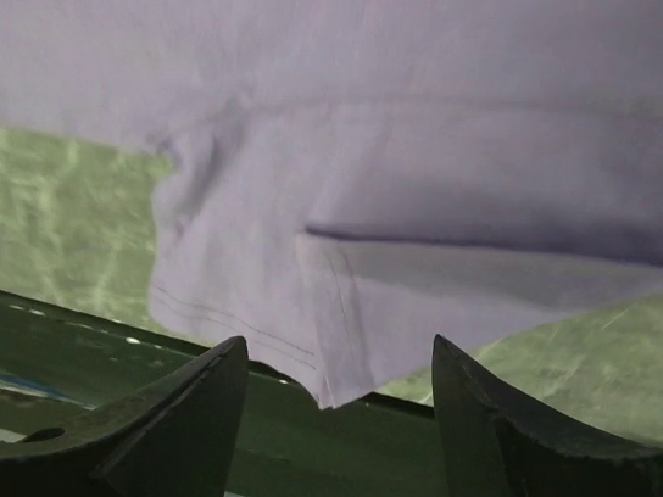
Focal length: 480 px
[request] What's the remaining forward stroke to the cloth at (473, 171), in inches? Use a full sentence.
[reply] Depth-wise, along the approach, the cloth at (473, 171) lies in front of the fingers by 1.9 in.
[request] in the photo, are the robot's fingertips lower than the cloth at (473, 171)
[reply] Yes.
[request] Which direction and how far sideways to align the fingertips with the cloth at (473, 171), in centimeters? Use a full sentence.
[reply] Centering the tool tip on the cloth at (473, 171) calls for a sideways translation of 4.4 cm right.
